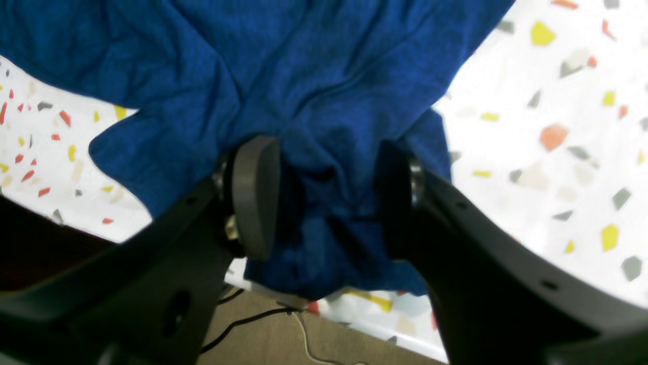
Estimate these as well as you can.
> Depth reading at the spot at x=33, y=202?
21.0 cm
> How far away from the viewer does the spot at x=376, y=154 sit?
13.3 cm
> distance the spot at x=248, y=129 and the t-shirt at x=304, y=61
5.0 cm
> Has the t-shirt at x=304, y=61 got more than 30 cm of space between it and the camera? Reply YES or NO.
NO
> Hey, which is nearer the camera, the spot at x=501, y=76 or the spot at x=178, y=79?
The spot at x=501, y=76
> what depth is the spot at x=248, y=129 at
16.4 cm
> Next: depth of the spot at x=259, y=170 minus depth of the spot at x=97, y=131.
-10.9 cm
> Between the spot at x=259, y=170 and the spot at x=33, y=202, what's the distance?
23.7 cm
